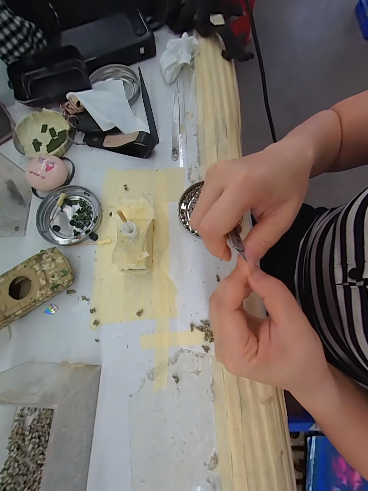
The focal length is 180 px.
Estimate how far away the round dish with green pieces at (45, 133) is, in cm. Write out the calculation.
Endpoints: (13, 131), (70, 131)
True size ≈ 8.1 cm
Size in pixels = 70 − 13 = 57 px
Depth = focal length × true size ÷ size in pixels = 180 × 8.1 ÷ 57 = 25.6 cm
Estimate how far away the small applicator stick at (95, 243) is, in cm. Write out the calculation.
Endpoints: (69, 246), (111, 240)
True size ≈ 5.4 cm
Size in pixels = √((111 − 69)² + (246 − 240)²) = 42 px
Depth = focal length × true size ÷ size in pixels = 180 × 5.4 ÷ 42 = 23.1 cm
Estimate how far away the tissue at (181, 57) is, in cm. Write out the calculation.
Endpoints: (196, 38), (163, 77)
True size ≈ 7.9 cm
Size in pixels = √((196 − 163)² + (77 − 38)²) = 51 px
Depth = focal length × true size ÷ size in pixels = 180 × 7.9 ÷ 51 = 27.9 cm
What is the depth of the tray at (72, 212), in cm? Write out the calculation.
Endpoints: (35, 215), (101, 215)
True size ≈ 8.5 cm
Size in pixels = 101 − 35 = 66 px
Depth = focal length × true size ÷ size in pixels = 180 × 8.5 ÷ 66 = 23.2 cm
